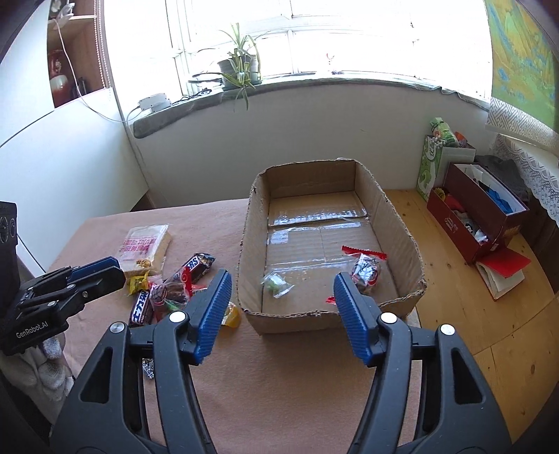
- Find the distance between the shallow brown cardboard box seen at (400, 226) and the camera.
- Approximately 21.3 centimeters
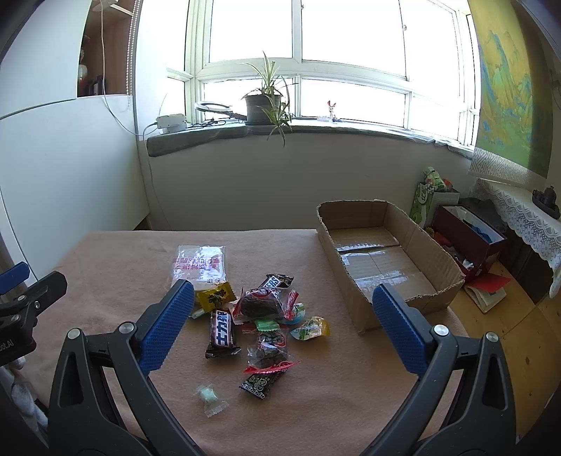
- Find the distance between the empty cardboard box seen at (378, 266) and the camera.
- Approximately 33.6 centimeters
